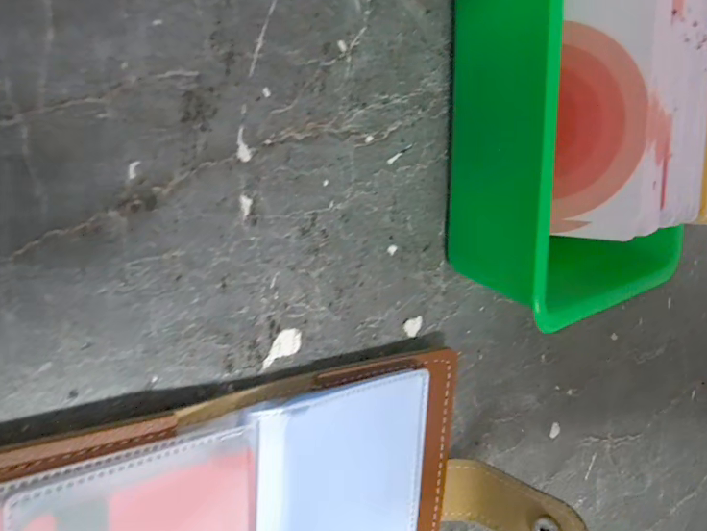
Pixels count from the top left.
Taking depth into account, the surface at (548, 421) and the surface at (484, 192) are 12.8 cm apart.
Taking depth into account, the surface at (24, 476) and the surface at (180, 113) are 7.8 cm apart.
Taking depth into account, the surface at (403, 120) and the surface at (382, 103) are 1.0 cm apart.
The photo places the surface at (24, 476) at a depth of 12.7 cm.
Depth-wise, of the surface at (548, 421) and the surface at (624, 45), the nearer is the surface at (624, 45).
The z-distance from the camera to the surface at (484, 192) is 19.5 cm.
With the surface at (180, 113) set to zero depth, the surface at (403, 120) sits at 4.9 cm.
